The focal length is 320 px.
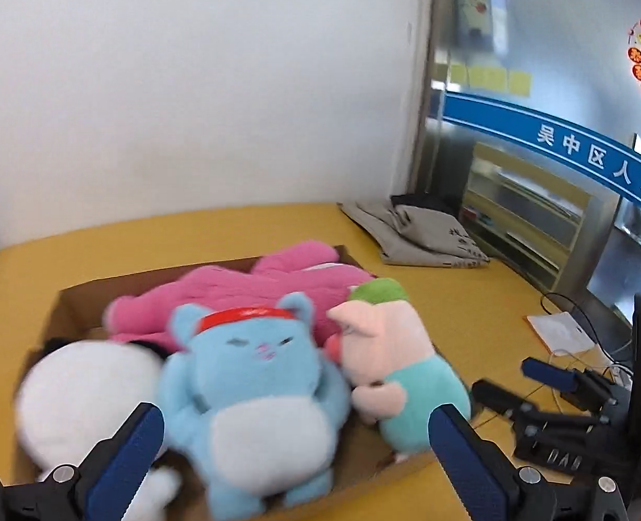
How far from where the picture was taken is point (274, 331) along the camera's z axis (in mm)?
257

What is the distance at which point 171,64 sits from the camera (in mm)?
632

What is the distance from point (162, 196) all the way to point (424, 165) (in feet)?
2.755

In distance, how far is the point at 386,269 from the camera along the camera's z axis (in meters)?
0.670

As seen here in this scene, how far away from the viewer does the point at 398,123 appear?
3.207ft

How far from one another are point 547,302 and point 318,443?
724 millimetres

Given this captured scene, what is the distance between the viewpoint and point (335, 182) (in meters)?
0.994

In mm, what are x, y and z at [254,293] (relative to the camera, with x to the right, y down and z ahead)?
(-74, 37, 354)

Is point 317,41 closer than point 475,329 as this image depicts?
No

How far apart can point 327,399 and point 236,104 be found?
0.760 m

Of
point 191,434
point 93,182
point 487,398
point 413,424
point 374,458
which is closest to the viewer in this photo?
point 487,398

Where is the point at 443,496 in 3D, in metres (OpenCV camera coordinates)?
(0.137, 0.239, 0.252)

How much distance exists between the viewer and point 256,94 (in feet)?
2.512

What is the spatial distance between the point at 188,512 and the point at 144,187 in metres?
0.783

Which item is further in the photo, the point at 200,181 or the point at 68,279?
the point at 200,181

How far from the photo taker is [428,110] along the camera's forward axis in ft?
3.133

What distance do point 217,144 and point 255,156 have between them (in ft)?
0.366

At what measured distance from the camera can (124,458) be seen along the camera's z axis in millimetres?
66

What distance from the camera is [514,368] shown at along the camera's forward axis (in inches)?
17.37

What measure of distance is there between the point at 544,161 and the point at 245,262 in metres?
0.776

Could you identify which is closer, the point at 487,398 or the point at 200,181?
the point at 487,398

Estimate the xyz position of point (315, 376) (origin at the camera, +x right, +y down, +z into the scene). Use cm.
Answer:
(-0.3, 10.0, 26.5)

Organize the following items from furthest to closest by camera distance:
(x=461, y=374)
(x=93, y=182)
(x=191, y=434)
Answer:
(x=93, y=182) > (x=461, y=374) > (x=191, y=434)
